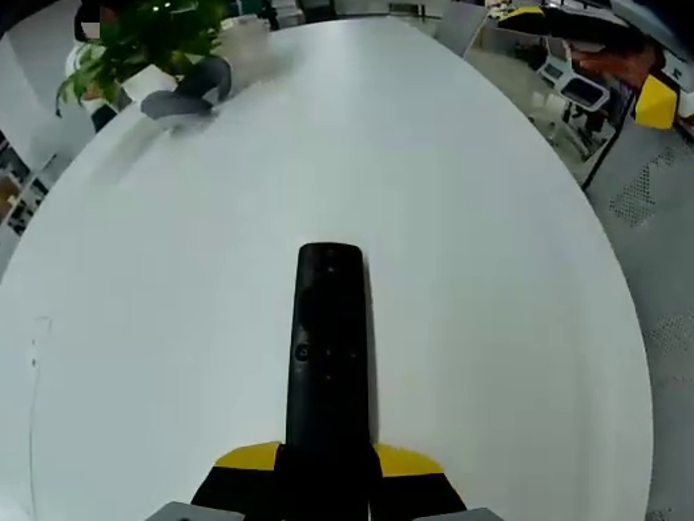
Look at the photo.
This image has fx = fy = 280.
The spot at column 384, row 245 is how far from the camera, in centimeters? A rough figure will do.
around 18 cm

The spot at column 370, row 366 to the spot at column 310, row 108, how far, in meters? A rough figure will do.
around 0.30 m

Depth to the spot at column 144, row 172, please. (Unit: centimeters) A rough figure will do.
around 30 cm

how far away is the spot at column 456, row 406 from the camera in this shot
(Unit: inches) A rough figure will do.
around 5 in

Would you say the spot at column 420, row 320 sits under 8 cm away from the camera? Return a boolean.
false

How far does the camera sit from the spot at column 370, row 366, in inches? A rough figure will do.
around 5 in

